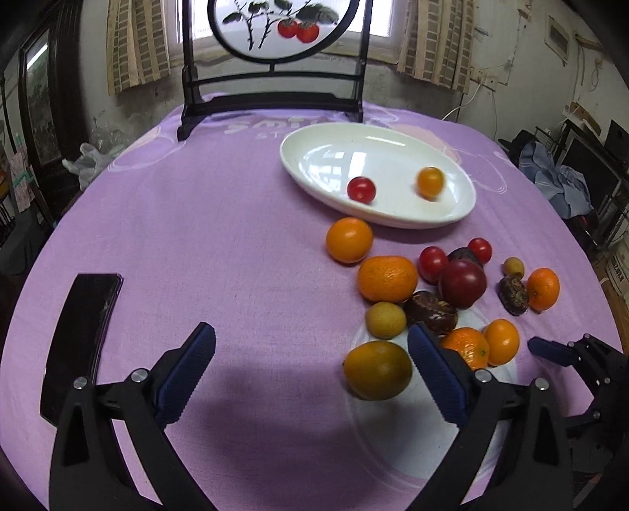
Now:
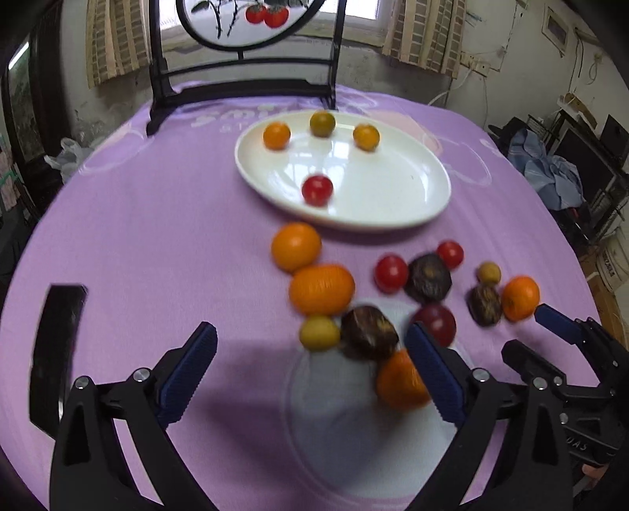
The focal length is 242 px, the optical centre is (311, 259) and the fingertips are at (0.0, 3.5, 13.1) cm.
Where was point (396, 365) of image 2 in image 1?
[460, 338]
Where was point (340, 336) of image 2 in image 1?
[406, 320]
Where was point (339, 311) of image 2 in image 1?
[404, 298]
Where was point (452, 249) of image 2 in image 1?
[482, 245]
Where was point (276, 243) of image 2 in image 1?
[331, 235]
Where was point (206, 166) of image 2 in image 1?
[247, 168]
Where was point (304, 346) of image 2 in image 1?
[370, 331]
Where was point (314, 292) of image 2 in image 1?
[381, 279]
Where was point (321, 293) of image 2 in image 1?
[389, 280]
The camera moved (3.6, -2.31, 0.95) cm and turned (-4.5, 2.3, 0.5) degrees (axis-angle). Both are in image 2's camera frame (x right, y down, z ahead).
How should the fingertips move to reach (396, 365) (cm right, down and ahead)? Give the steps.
In image 1: (460, 338)
Lens distortion: noticeable, but triangulation still works here
Without the rotation = (460, 338) rotated by (4.5, -2.3, -0.5) degrees = (444, 315)
Shift in y = 315 - 365 = -50 px
Pixels from centre = 315 - 259 = 56 px
Depth = (focal length * move down - pixels from centre * move ahead) / shift = (242 * (-2.31) - 56 * 0.95) / (-50) = (-559.02 - 53.2) / (-50) = -612.22 / (-50) = 12.2 cm
Right of the camera ~ 4.9 cm
Down from the camera ~ 6.0 cm
From the fingertips = (right, down, depth) - fingertips = (4.9, 6.0, 12.2) - (0.0, 3.5, 13.1) = (4.9, 2.5, -0.9) cm
Between the fingers? no
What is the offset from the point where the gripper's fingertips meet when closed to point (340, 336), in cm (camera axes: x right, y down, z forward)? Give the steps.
In image 1: (406, 320)
Lens distortion: too large to triangulate
Estimated depth ~ 15.0 cm
Right of the camera ~ 1.9 cm
Down from the camera ~ 5.0 cm
From the fingertips = (right, down, depth) - fingertips = (1.9, 5.0, 15.0) - (0.0, 3.5, 13.1) = (1.9, 1.5, 1.9) cm
Between the fingers? no
